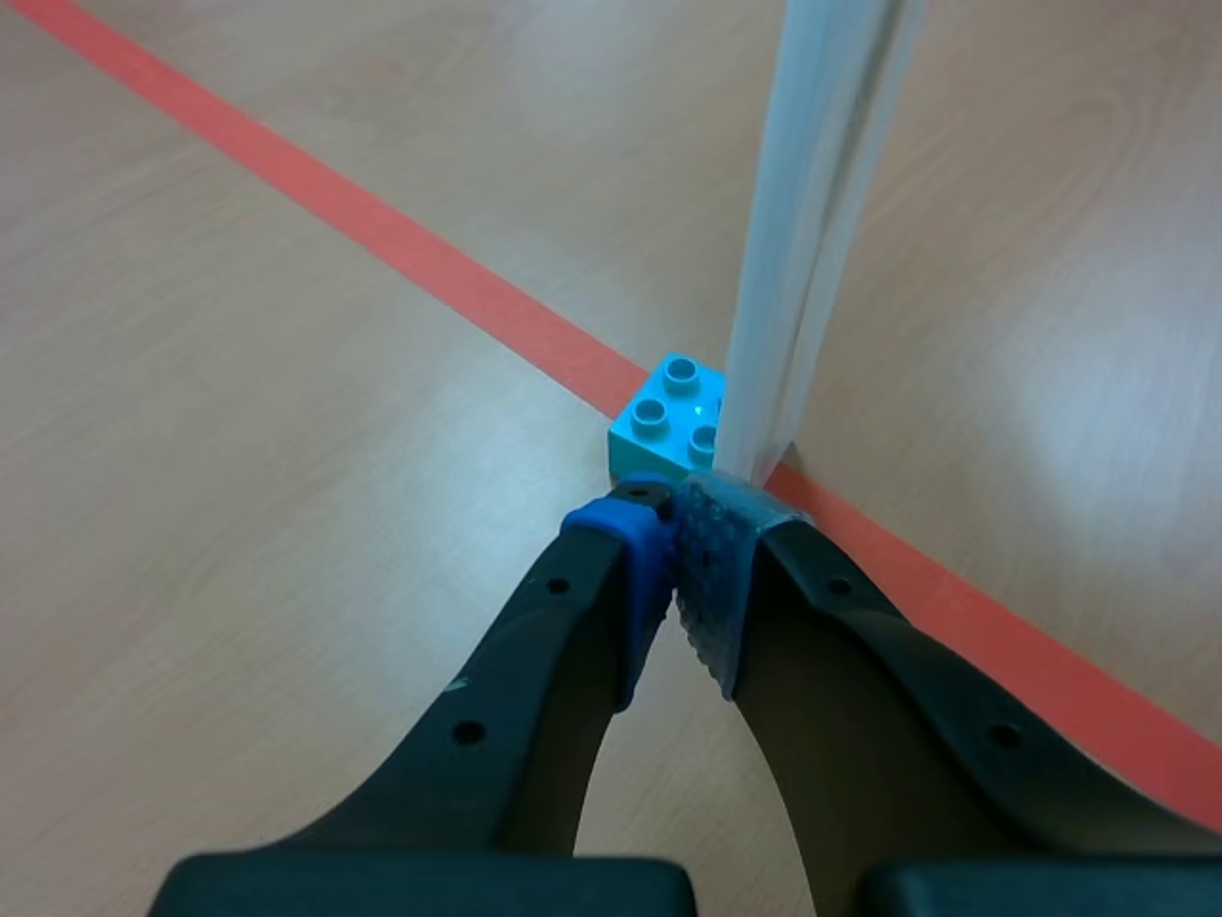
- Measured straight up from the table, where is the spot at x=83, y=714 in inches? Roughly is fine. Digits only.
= 0
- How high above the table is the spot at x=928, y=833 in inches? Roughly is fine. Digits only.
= 4
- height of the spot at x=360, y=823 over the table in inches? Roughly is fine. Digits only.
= 4
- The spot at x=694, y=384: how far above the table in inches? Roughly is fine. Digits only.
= 1
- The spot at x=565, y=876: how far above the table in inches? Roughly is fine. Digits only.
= 5
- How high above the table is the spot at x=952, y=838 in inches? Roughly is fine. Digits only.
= 4
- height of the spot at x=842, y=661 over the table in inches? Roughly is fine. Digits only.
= 4
